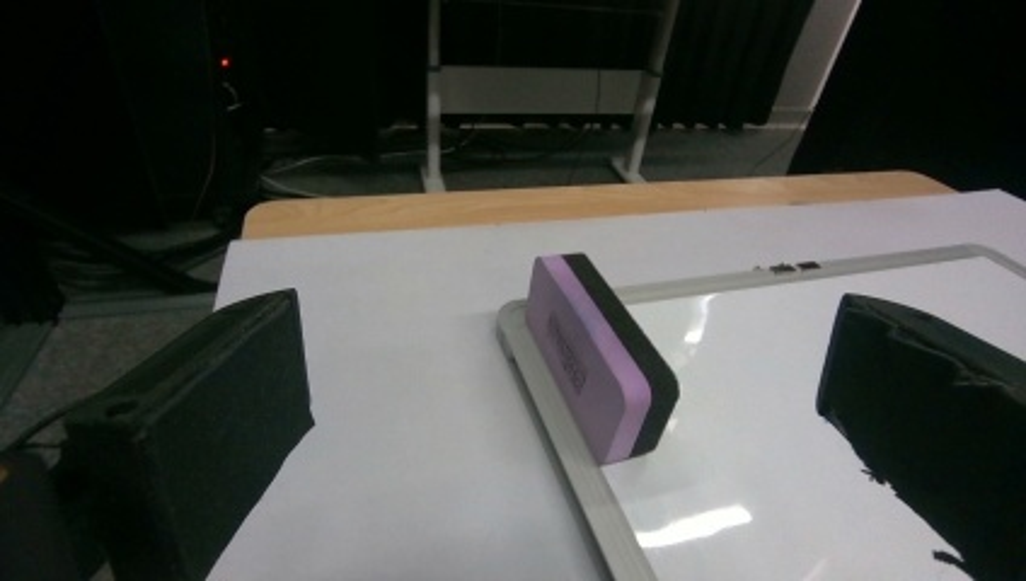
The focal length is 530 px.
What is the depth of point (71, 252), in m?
1.212
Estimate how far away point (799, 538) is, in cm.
22.3
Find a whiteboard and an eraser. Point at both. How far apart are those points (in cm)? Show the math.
Whiteboard: at (748, 502), depth: about 23.5 cm
Eraser: at (613, 376), depth: about 22.0 cm
Gap in the image plane: about 8.8 cm
Depth gap = 23.5 - 22.0 = 1.5 cm
Total distance = sqrt(gap in the image plane^2 + depth gap^2) = sqrt(8.8^2 + 1.5^2) = 8.9 cm
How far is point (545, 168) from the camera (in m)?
2.000
